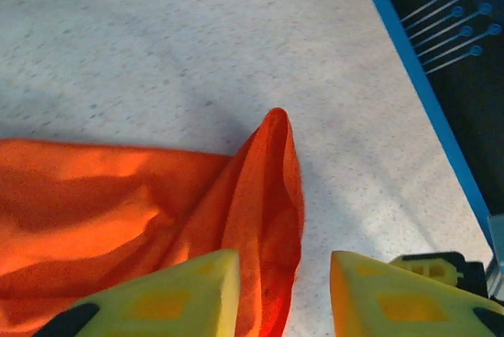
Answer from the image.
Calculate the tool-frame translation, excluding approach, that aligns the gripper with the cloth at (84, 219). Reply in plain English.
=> You'd move 142 mm to the left and 93 mm down.
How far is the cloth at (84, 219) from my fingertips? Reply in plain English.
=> About 213 mm from the cloth.
